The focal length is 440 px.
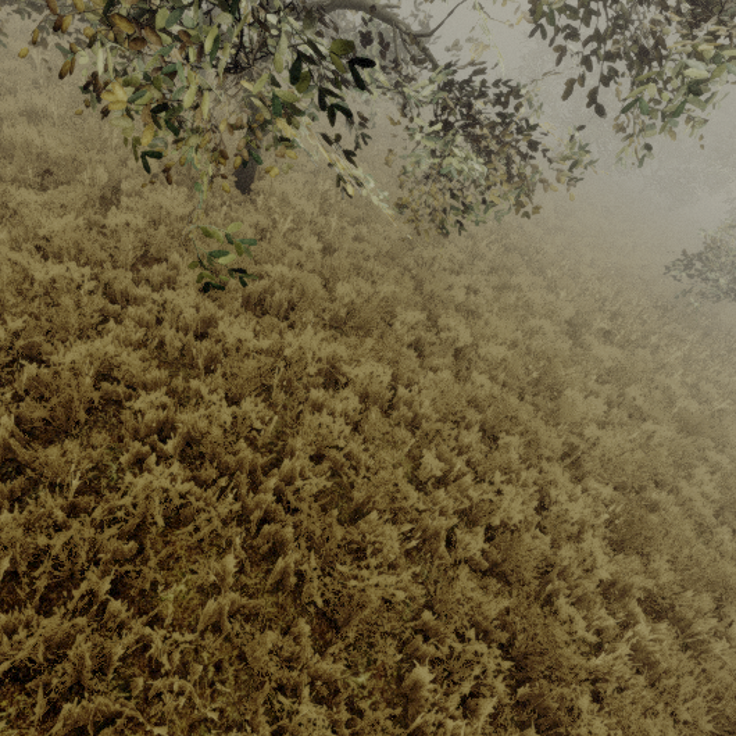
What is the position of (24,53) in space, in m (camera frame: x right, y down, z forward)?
(-1.77, -1.61, 2.17)

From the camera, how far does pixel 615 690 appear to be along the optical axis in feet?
12.8

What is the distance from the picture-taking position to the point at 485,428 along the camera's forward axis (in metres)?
6.39

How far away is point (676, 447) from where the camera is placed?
7.62m

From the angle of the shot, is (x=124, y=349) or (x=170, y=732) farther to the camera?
(x=124, y=349)

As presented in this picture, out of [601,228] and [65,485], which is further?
[601,228]

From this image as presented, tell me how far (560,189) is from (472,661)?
24.3m

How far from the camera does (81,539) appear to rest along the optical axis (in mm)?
3064

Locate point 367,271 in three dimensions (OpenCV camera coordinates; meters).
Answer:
(-0.04, -1.78, 8.22)

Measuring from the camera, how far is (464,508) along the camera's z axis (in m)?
5.23

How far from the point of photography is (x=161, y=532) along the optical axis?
3663mm

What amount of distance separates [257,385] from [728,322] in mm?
17350

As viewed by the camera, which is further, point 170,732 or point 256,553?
point 256,553

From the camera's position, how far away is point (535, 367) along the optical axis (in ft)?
25.1

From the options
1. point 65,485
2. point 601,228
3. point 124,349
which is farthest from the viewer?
point 601,228

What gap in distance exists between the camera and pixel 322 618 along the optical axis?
372 cm

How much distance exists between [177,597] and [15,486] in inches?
59.7

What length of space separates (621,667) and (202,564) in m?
3.84

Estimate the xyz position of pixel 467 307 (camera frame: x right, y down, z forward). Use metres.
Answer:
(1.94, -1.20, 8.95)

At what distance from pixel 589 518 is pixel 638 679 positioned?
169 centimetres

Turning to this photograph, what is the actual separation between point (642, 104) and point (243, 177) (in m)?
6.78

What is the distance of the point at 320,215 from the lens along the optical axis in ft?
30.0

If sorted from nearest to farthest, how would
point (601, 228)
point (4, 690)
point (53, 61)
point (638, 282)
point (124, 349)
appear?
point (4, 690) < point (124, 349) < point (53, 61) < point (638, 282) < point (601, 228)
